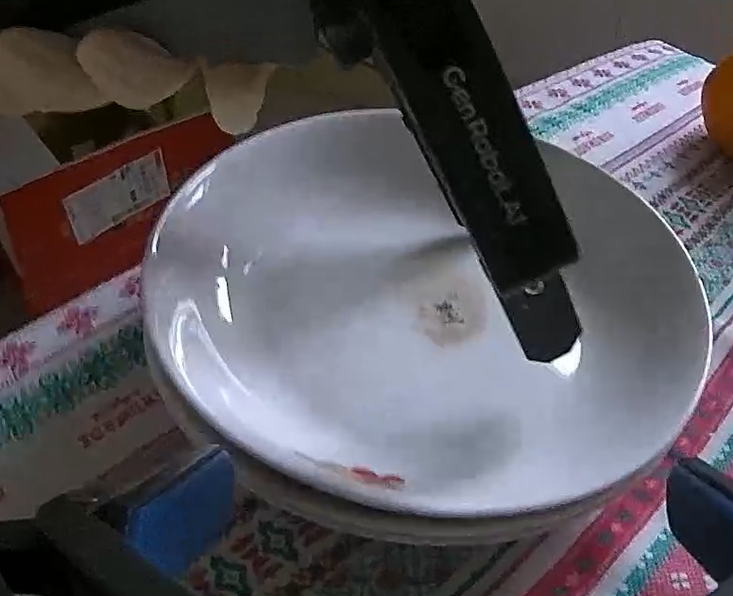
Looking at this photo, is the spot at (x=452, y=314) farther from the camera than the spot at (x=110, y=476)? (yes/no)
Yes
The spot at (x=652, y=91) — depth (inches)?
16.8 in
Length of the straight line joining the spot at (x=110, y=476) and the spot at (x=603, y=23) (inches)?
42.9 in
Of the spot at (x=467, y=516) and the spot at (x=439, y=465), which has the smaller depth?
The spot at (x=467, y=516)
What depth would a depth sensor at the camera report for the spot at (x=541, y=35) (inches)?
45.1 in
